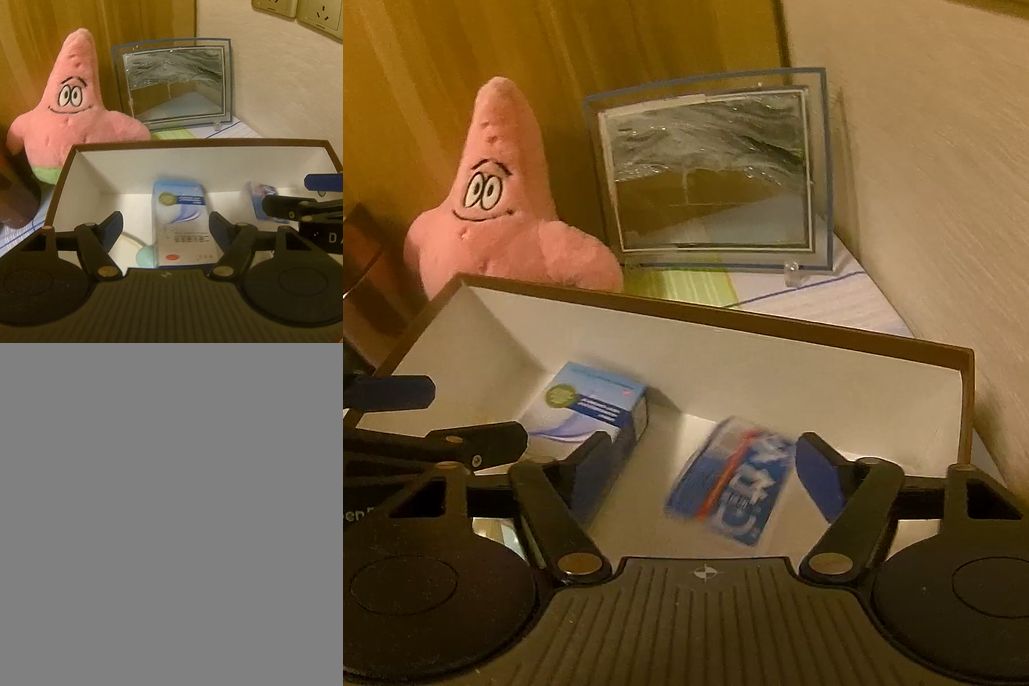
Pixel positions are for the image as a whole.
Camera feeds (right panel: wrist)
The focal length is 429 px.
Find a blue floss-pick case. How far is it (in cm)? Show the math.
Pixel: (734, 480)
Edge pixels: (690, 458), (777, 498)
Apparent size = sqrt((777 - 690)^2 + (498 - 458)^2) = 96 px
Real size: about 5.7 cm
Depth = focal length * real size / apparent size = 429 * 5.7 / 96 = 25.5 cm
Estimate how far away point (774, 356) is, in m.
0.20
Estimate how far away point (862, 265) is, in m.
0.38
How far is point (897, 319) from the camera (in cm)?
32.1
